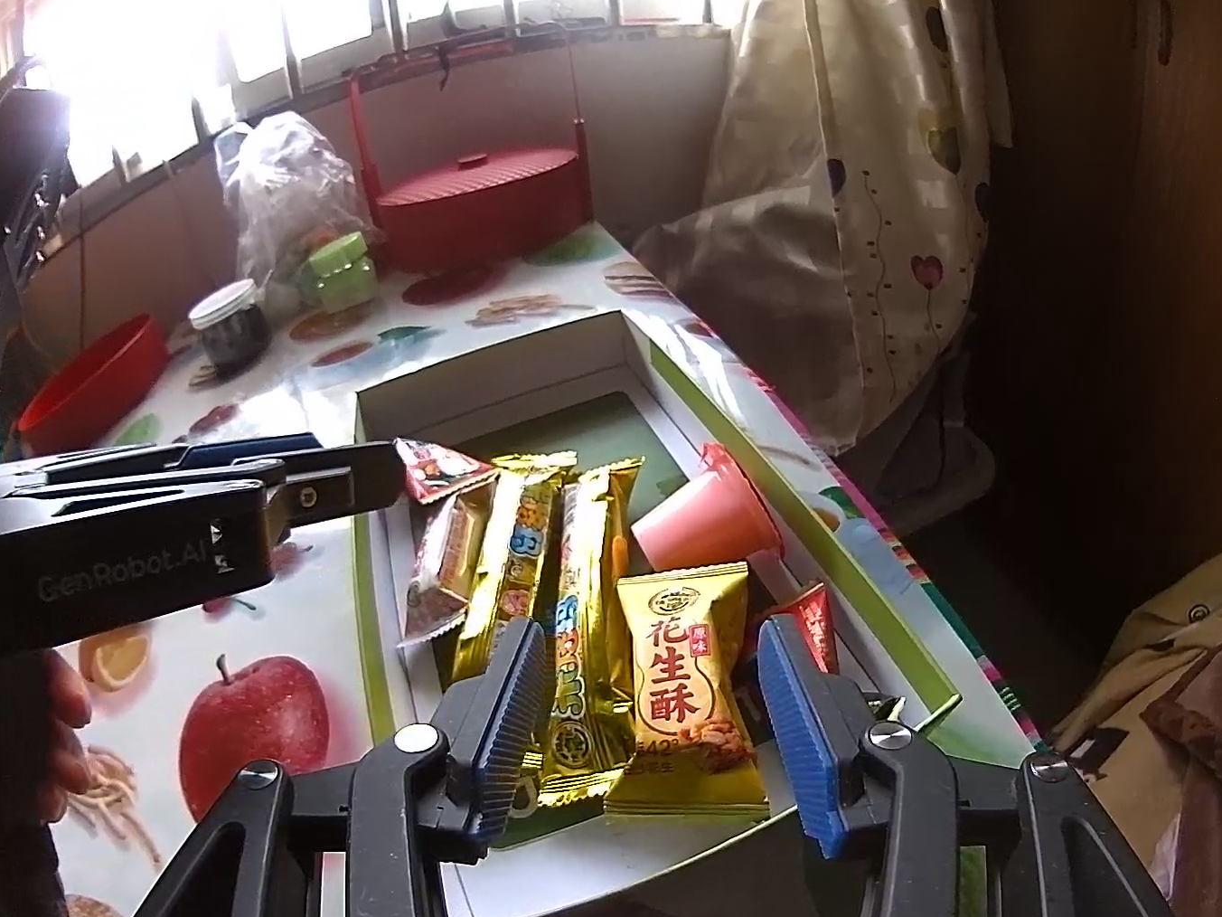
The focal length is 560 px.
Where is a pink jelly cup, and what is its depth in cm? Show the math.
Pixel: (711, 520)
Edges: (646, 557), (757, 492)
Size in the image = √((757 − 646)² + (557 − 492)²) = 129 px
Physical size ≈ 4.2 cm
Depth = focal length × physical size ÷ size in the image = 560 × 4.2 ÷ 129 = 18.2 cm
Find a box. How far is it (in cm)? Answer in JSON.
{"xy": [540, 373], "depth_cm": 28.8}
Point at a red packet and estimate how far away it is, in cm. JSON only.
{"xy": [435, 467], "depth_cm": 22.5}
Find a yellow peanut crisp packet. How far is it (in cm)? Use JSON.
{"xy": [691, 765], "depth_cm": 11.8}
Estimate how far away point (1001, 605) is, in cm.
78.8
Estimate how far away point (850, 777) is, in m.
0.07
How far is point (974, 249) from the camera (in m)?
0.52
